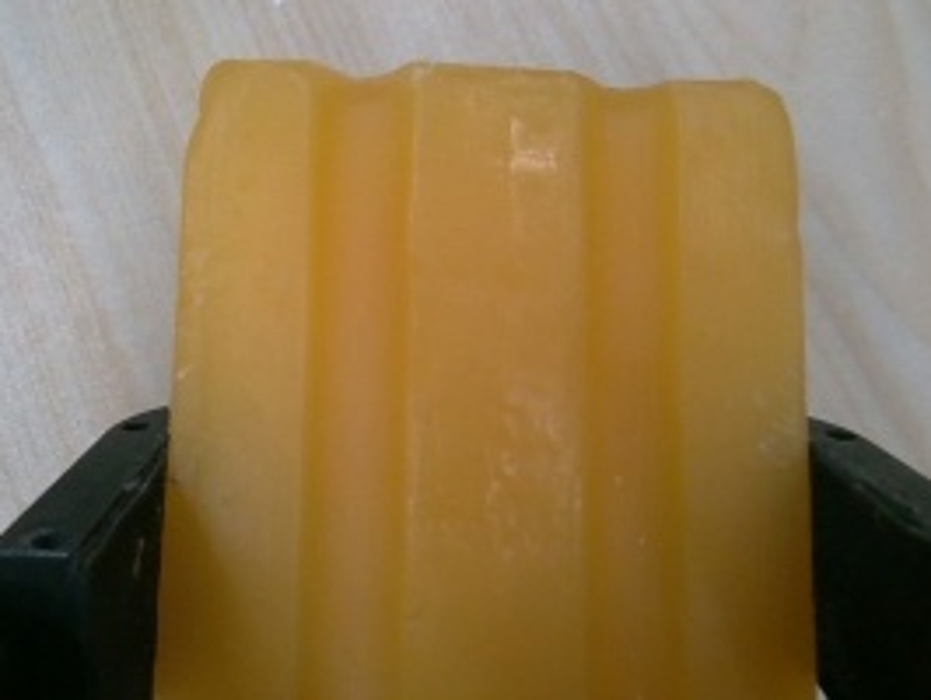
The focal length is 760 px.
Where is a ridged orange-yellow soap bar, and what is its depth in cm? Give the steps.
Pixel: (488, 540)
Edges: (173, 437), (803, 437)
Span in pixels = 803 - 173 = 630 px
Actual span ≈ 6.7 cm
Distance from the camera = focal length × actual span / span in pixels = 760 × 6.7 / 630 = 8.1 cm
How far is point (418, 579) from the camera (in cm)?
7.7
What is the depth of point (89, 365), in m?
0.124
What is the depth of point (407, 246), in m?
0.082
